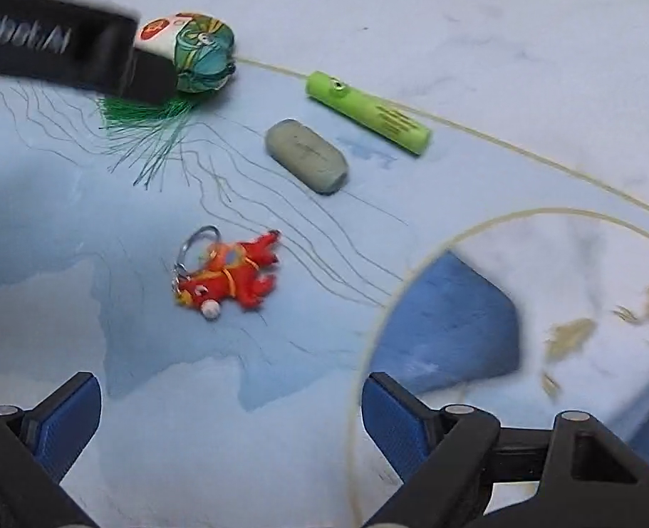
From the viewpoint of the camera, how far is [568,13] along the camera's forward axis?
36.8 centimetres

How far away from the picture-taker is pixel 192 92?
0.298 m

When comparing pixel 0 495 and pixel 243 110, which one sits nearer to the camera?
pixel 0 495

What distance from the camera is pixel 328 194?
28.9cm

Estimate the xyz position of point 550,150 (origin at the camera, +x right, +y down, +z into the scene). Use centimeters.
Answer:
(14.2, -6.8, 30.5)

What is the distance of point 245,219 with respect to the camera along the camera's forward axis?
0.283 m

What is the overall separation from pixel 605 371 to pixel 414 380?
0.341 feet

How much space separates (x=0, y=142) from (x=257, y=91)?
18.2 cm

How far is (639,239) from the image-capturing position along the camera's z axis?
0.914 feet

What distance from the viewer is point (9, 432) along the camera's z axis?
0.075 meters

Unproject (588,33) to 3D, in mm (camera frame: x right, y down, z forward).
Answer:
(216, -176, 357)

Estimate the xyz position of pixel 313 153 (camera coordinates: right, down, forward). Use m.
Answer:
(-0.005, -0.059, 0.282)

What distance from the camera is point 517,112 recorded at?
318mm

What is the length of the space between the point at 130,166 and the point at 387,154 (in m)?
0.152

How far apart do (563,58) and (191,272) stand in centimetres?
30.0

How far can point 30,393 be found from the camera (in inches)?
9.36

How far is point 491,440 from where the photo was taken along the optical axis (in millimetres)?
87

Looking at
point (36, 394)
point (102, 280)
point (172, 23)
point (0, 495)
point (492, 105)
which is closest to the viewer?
point (0, 495)

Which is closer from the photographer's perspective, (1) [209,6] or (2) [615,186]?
(2) [615,186]

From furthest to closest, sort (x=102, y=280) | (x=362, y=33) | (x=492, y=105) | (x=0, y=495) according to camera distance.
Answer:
(x=362, y=33), (x=492, y=105), (x=102, y=280), (x=0, y=495)

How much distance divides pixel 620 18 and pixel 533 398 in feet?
1.094

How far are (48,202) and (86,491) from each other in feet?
0.566

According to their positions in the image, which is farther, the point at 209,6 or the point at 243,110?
the point at 209,6
